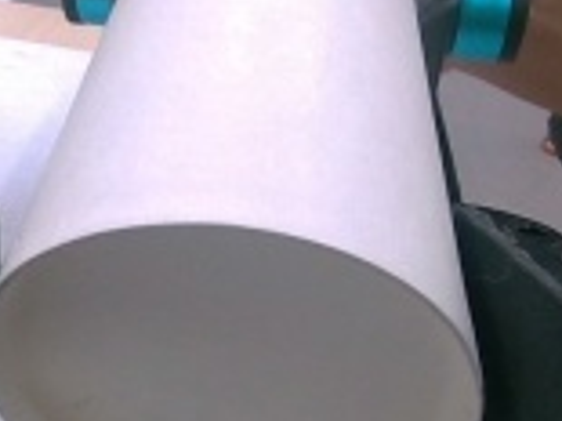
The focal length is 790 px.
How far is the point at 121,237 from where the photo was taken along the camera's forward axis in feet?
0.245

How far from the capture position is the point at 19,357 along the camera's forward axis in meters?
0.084

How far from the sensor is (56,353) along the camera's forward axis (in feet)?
0.274

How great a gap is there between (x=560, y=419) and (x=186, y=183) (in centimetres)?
4.6

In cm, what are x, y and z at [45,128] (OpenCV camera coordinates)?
(-12.2, -4.2, 39.5)

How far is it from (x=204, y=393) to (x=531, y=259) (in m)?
0.039

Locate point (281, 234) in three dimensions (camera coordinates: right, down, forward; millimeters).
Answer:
(0, 2, 75)

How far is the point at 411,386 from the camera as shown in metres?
0.085

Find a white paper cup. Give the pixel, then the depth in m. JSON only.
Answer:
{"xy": [251, 183], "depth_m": 0.078}

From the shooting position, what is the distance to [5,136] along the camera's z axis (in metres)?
0.382

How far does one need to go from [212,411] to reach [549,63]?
31.3cm

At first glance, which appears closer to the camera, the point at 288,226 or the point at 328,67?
the point at 288,226

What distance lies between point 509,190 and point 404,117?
1.985m

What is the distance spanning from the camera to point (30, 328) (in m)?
0.082

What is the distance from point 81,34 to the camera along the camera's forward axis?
520mm

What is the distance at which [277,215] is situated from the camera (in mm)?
76
